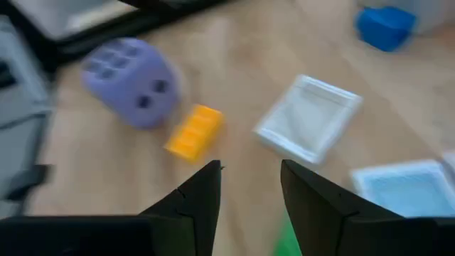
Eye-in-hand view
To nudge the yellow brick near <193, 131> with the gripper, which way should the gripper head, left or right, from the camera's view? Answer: left
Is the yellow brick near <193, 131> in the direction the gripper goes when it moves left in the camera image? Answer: yes
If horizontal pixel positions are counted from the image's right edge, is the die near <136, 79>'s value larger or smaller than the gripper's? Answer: larger
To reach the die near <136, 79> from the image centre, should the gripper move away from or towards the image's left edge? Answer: towards
